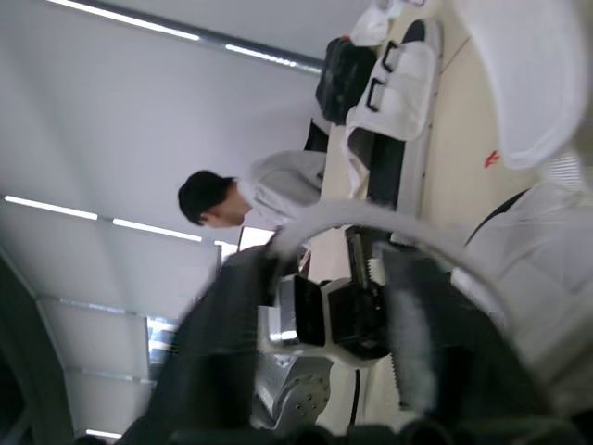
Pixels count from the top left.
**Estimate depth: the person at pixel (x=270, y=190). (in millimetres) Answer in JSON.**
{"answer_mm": 1042}

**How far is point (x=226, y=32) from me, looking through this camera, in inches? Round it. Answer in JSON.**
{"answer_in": 40}

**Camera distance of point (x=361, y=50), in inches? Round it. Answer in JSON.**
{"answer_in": 23}

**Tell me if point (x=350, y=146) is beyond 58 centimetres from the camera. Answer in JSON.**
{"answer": false}

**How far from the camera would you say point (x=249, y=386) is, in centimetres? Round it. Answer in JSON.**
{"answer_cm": 7}

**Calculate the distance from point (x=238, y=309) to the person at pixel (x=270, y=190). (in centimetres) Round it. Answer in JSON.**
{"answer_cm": 98}

